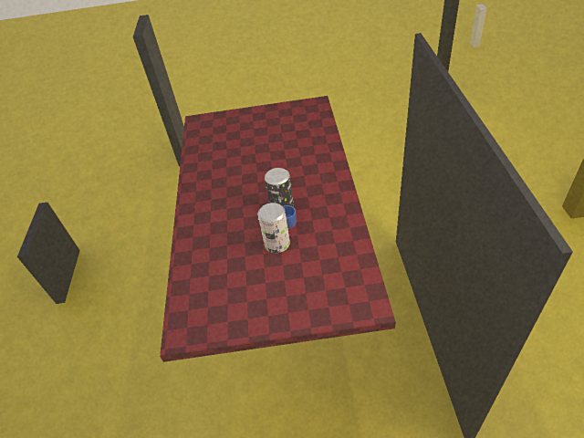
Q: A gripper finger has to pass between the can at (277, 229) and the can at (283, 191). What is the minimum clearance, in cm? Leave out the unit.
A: 6.7
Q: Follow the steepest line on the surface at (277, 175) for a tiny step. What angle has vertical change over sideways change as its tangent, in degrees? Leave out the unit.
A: 0
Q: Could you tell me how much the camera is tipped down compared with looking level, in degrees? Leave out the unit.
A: 46
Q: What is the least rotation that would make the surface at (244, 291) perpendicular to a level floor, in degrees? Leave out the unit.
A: 90
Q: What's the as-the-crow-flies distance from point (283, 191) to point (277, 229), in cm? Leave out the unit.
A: 13.3
